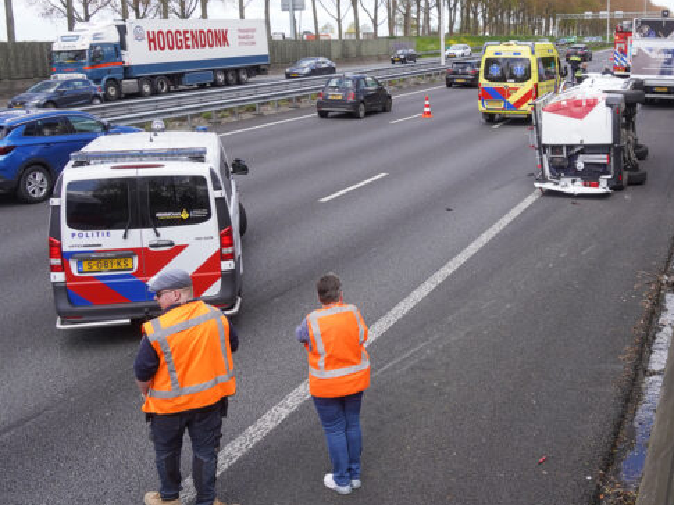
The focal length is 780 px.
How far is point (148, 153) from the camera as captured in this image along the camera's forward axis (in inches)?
317

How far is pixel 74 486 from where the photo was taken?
18.1 ft

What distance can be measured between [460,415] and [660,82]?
80.9 feet

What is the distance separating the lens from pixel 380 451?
5.72 metres

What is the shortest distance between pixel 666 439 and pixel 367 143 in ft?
56.3

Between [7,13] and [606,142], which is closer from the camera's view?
[606,142]

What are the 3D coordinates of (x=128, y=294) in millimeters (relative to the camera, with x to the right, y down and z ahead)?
(-2018, 405, 7819)

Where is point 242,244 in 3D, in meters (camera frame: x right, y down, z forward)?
(-1.36, -0.12, 11.52)

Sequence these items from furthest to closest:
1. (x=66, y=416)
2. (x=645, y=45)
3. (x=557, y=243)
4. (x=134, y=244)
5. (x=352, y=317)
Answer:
1. (x=645, y=45)
2. (x=557, y=243)
3. (x=134, y=244)
4. (x=66, y=416)
5. (x=352, y=317)

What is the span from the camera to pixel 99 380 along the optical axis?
23.7 ft

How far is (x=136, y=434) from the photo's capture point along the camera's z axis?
621 centimetres

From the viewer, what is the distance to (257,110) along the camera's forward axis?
96.0 feet

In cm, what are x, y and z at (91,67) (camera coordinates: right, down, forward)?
(-1100, -835, 3566)

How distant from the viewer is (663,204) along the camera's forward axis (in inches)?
498

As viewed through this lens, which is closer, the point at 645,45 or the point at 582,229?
the point at 582,229

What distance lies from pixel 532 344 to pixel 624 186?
24.7ft

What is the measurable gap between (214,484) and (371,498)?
1003 mm

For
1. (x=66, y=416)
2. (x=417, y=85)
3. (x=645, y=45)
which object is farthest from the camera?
(x=417, y=85)

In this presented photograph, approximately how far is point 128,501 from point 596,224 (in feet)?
28.1

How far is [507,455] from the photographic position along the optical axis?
5494mm

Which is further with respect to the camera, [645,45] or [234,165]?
[645,45]

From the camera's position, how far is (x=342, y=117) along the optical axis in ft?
92.0

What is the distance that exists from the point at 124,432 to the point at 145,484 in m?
0.84
